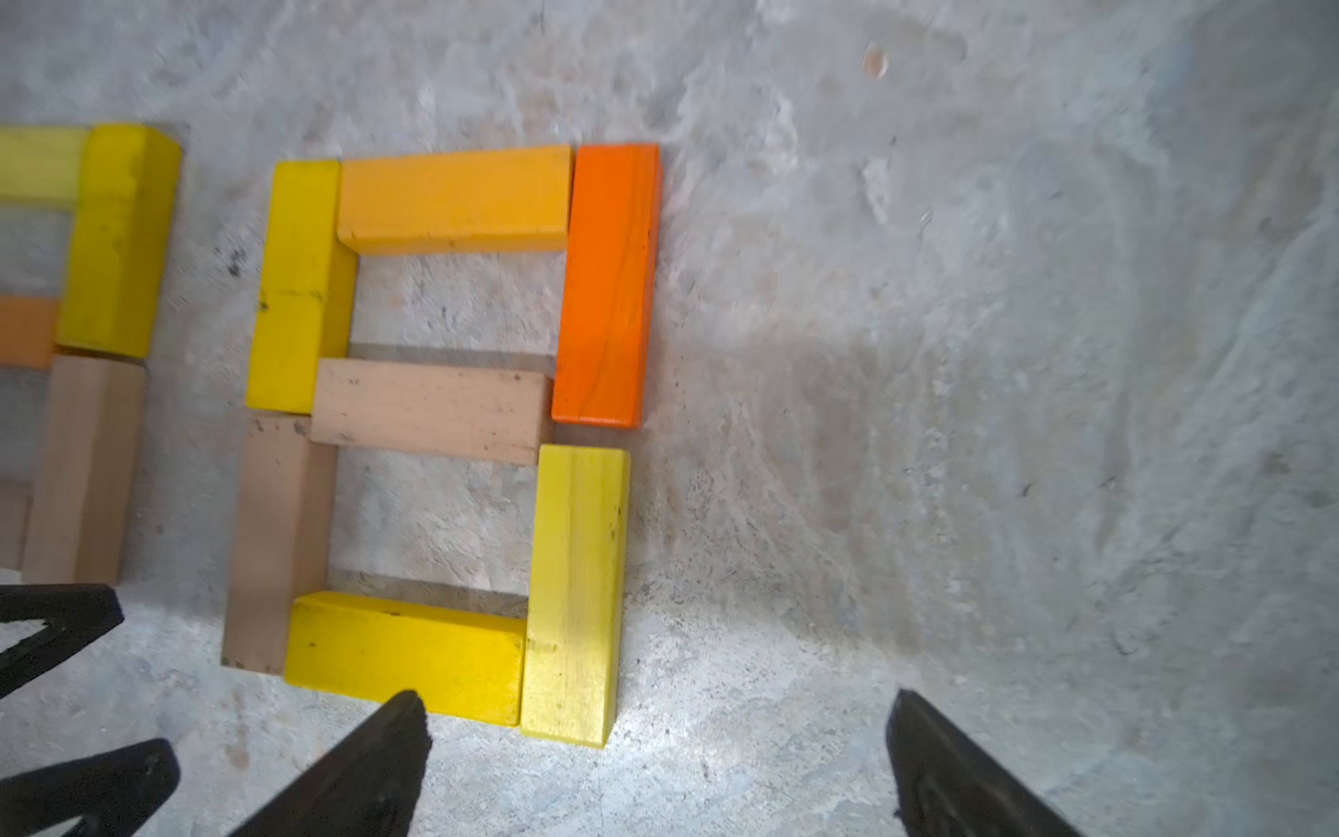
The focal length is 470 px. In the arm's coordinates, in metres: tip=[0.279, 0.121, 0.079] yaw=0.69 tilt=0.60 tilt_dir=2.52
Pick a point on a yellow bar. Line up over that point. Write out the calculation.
Yellow bar: at (574, 623)
Spot straight below the gripper: (686, 621)
Offset right in the picture ≈ -0.036 m
Offset up in the picture ≈ 0.001 m
Picture right, in the arm's axes = (cos(yaw), sin(yaw)) = (cos(0.69), sin(0.69)) = (0.771, 0.637)
Picture up, in the arm's axes = (-sin(yaw), cos(yaw)) = (-0.637, 0.771)
Move = offset right × picture right + offset up × picture up = -0.036 × (0.771, 0.637) + 0.001 × (-0.637, 0.771) = (-0.028, -0.022) m
New position = tip + move = (0.279, 0.121) + (-0.028, -0.022) = (0.251, 0.099) m
Length of the move = √((-0.028)² + (-0.022)²) = 0.036 m
Lined up before the move (within 0.02 m)? 0.036 ≥ 0.02, so no
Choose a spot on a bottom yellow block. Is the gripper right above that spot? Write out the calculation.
Bottom yellow block: at (369, 649)
Spot straight below the gripper: (686, 621)
Offset right in the picture ≈ -0.112 m
Offset up in the picture ≈ -0.011 m
Picture right, in the arm's axes = (cos(yaw), sin(yaw)) = (cos(0.69), sin(0.69)) = (0.771, 0.637)
Picture up, in the arm's axes = (-sin(yaw), cos(yaw)) = (-0.637, 0.771)
Move = offset right × picture right + offset up × picture up = -0.112 × (0.771, 0.637) + (-0.011) × (-0.637, 0.771) = (-0.079, -0.080) m
New position = tip + move = (0.279, 0.121) + (-0.079, -0.080) = (0.200, 0.041) m
Length of the move = √((-0.079)² + (-0.080)²) = 0.112 m
Lined up (within 0.02 m)? 0.112 ≥ 0.02, so no
